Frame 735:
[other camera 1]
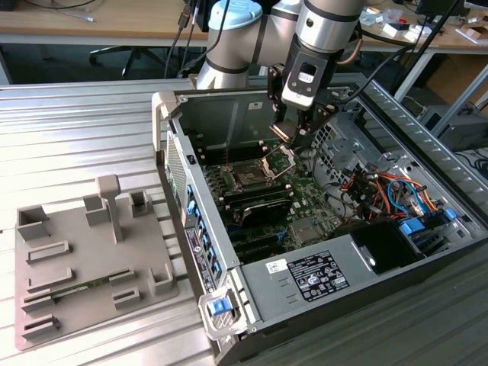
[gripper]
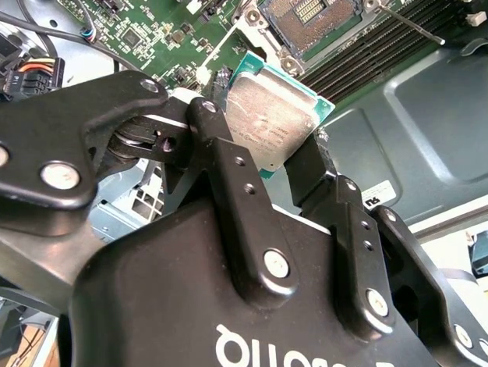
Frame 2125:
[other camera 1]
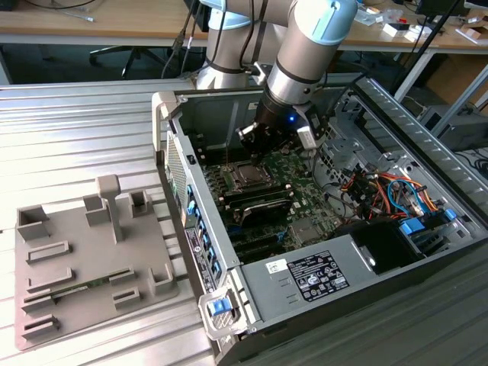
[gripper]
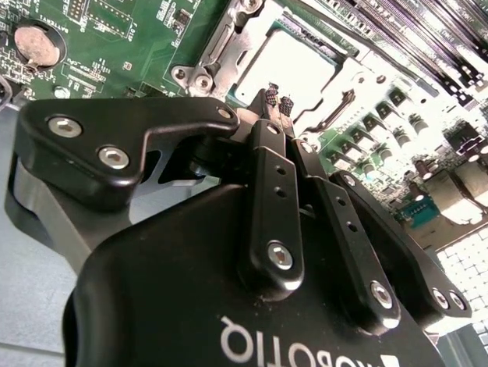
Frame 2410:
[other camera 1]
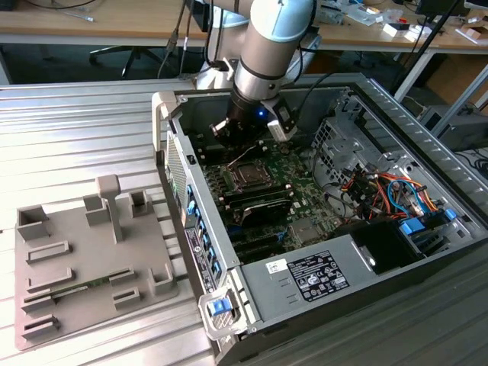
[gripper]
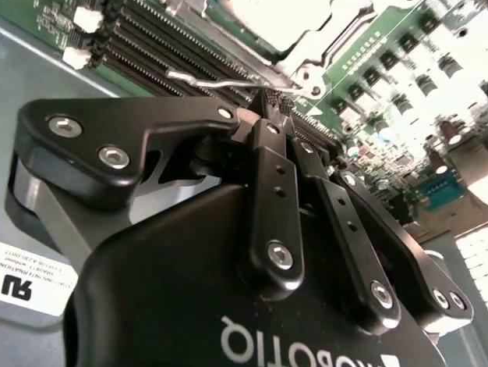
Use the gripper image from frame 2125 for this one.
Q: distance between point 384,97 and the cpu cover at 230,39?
9.3 cm.
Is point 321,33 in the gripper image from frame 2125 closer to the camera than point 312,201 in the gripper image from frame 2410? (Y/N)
N.
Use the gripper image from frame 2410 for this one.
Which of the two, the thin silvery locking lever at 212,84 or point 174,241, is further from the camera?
The thin silvery locking lever at 212,84.
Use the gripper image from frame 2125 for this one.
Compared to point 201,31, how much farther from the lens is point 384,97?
2.5 cm.
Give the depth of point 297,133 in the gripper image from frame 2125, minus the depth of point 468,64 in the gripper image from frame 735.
-3.6 cm.
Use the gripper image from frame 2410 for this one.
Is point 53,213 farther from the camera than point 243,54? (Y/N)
N.
